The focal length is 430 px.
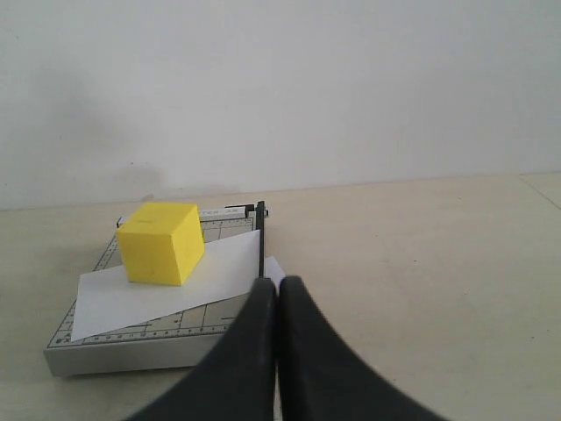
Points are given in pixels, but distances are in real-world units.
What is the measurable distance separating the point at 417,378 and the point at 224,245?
240 mm

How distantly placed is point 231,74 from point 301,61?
0.100 m

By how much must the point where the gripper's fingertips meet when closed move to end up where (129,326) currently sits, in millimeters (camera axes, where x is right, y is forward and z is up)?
(-132, 266, -88)

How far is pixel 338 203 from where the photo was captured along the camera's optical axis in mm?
645

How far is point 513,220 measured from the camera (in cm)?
56.1

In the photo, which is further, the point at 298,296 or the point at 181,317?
the point at 181,317

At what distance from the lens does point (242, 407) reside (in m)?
0.062

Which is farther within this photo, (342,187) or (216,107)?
(342,187)

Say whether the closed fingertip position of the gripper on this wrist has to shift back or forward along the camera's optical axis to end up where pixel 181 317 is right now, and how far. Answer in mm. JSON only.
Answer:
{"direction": "forward", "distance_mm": 272}

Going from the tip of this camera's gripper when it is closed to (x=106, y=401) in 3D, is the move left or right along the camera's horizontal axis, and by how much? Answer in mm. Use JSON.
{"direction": "left", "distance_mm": 142}

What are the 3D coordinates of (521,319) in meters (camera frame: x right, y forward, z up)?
(0.225, 0.403, -0.118)

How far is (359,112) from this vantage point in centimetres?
63.7

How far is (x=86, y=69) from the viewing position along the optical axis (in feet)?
1.999

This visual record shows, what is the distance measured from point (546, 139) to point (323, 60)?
361mm

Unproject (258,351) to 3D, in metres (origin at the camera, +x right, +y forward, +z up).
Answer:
(-0.004, 0.080, -0.029)

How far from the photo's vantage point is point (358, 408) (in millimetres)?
62

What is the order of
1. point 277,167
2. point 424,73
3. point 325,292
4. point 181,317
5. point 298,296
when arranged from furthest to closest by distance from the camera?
point 277,167
point 424,73
point 325,292
point 181,317
point 298,296

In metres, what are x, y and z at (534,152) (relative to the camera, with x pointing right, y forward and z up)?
(0.391, 0.668, 0.061)

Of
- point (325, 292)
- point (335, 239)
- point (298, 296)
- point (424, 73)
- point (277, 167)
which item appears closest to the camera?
point (298, 296)

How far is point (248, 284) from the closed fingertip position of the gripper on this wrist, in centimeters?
31.2

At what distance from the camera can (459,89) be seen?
620 millimetres

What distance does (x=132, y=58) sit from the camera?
0.600m

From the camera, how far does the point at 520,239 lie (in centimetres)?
52.1

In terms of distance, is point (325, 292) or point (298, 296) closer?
point (298, 296)

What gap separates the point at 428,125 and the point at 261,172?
0.262m

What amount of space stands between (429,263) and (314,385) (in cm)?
45.9

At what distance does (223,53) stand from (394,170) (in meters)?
0.315
